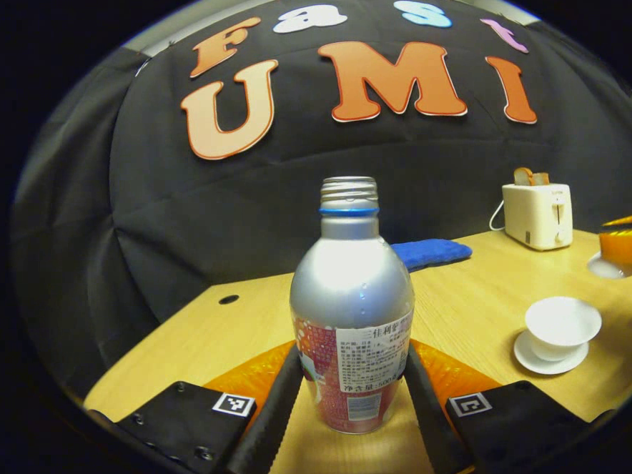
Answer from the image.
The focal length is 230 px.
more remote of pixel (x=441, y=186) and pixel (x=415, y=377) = pixel (x=441, y=186)
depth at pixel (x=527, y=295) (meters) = 0.215
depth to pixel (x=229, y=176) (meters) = 0.505
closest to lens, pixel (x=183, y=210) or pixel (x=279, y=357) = pixel (x=279, y=357)
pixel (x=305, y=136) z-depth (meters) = 0.472
